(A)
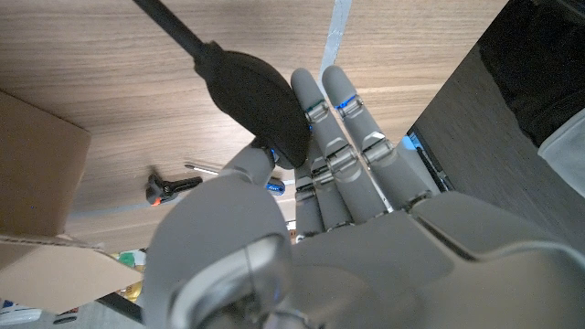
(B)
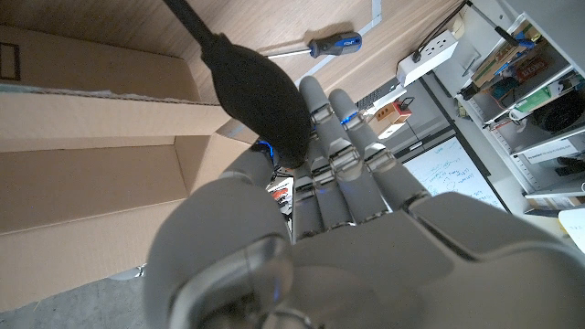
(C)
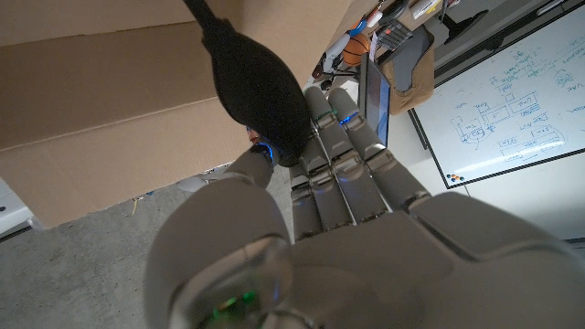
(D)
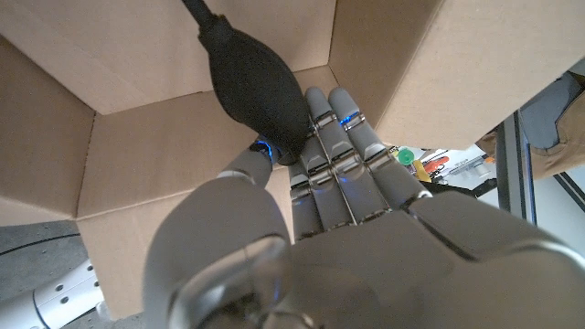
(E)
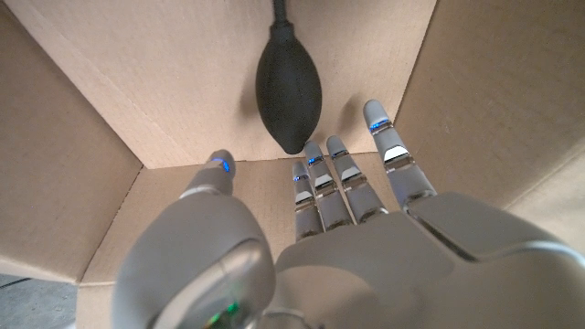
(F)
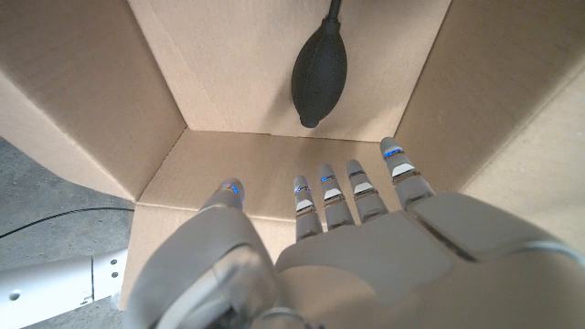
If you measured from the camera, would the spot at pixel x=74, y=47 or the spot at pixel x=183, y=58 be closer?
spot at pixel x=74, y=47

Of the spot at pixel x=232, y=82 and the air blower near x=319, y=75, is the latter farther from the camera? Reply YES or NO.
NO

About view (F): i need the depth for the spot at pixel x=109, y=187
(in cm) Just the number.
21.8

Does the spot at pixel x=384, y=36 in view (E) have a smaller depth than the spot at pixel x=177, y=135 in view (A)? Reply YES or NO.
YES

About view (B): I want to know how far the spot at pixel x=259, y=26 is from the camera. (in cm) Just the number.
32.4

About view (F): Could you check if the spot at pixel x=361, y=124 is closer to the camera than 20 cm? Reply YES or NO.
NO

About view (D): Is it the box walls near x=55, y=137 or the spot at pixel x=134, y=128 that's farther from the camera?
spot at pixel x=134, y=128

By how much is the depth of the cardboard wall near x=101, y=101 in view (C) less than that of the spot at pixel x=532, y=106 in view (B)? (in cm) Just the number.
103.5

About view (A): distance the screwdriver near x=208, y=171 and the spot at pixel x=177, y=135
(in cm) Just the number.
9.0

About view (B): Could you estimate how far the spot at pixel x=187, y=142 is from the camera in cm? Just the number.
38.8

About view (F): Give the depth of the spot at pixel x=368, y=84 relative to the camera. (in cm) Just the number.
23.3

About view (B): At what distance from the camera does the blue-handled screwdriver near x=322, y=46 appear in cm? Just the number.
39.0

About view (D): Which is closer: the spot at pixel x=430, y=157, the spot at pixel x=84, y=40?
spot at pixel x=84, y=40

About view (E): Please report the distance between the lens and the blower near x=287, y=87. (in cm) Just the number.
15.0

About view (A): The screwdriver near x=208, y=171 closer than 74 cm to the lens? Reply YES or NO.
YES

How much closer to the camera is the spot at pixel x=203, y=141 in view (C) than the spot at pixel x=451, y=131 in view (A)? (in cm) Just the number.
120.0

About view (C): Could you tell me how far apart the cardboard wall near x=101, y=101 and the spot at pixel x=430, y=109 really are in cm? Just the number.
207.0

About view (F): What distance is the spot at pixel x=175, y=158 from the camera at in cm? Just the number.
26.9

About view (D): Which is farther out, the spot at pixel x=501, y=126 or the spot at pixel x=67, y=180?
spot at pixel x=501, y=126

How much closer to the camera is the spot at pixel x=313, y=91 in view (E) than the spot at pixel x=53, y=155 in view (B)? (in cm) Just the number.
18.7

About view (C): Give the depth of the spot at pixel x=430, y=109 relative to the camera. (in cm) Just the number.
172.1

